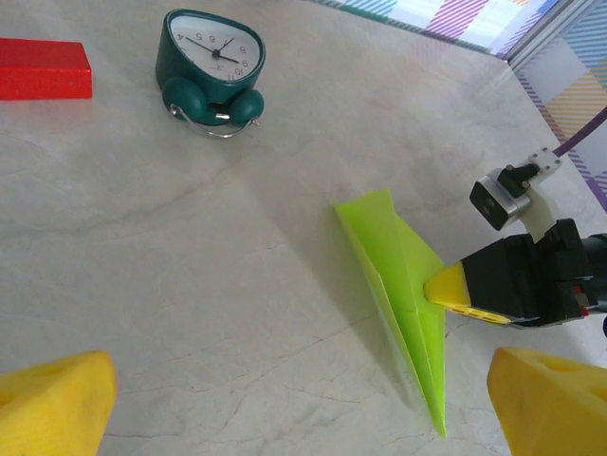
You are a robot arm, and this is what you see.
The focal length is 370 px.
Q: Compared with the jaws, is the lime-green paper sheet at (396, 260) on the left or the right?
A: Right.
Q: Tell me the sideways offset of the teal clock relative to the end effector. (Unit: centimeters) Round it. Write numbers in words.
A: Seven centimetres to the left.
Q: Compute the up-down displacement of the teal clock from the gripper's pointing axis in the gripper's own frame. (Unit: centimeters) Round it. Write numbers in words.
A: Seven centimetres up.
